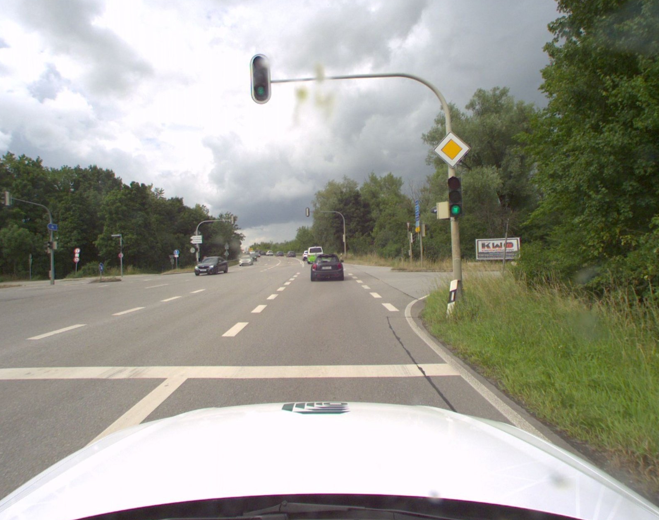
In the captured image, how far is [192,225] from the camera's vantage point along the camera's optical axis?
245 ft

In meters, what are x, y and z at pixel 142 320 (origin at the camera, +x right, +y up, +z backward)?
(-4.43, -1.42, -9.25)

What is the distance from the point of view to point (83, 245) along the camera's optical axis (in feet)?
154

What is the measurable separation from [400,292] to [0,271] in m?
48.7

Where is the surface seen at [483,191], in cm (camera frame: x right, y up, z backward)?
(1442, 636, -3846)

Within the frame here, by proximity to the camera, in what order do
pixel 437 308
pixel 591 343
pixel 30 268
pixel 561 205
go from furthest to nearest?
pixel 30 268 → pixel 561 205 → pixel 437 308 → pixel 591 343

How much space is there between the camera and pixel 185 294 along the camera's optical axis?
15.6 m

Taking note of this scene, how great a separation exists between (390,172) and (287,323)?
66122 millimetres

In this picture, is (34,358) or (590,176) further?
(590,176)

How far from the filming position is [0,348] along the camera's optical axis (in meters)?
6.59

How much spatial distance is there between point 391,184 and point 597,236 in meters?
62.4

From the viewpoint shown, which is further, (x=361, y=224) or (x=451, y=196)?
(x=361, y=224)

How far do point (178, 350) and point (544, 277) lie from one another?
1187cm

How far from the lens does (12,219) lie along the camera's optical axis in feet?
147

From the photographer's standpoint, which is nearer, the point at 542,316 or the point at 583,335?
the point at 583,335

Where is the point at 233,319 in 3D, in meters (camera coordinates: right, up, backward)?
(-2.24, -1.37, -9.24)

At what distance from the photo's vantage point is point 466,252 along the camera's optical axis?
120 feet

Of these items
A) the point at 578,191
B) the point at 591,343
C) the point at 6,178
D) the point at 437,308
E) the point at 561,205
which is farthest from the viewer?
the point at 6,178

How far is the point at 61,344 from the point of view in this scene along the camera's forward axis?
690cm

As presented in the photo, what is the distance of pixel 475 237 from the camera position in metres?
38.1

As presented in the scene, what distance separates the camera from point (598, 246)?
10.2 meters

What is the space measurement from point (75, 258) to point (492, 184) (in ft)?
142

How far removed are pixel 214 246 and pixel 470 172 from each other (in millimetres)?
52792
